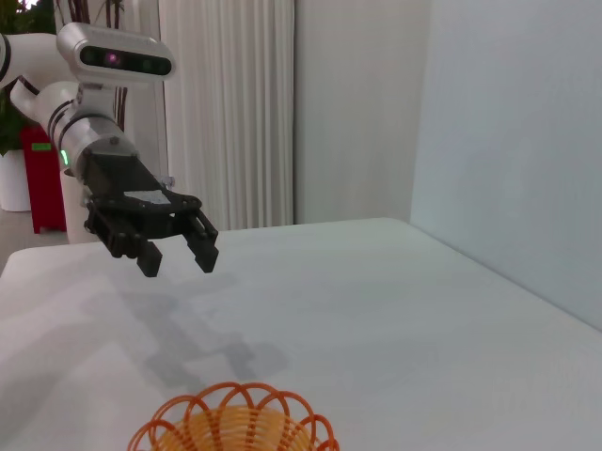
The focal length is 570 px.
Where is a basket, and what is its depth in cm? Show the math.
Pixel: (256, 427)
Endpoints: (153, 416), (322, 416)
Span in the image = 322 − 153 = 169 px
True span ≈ 10.9 cm
Depth = focal length × true span ÷ span in the image = 570 × 10.9 ÷ 169 = 36.8 cm
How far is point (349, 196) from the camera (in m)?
1.263
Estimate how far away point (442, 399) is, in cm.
46.4
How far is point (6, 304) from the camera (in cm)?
63.0
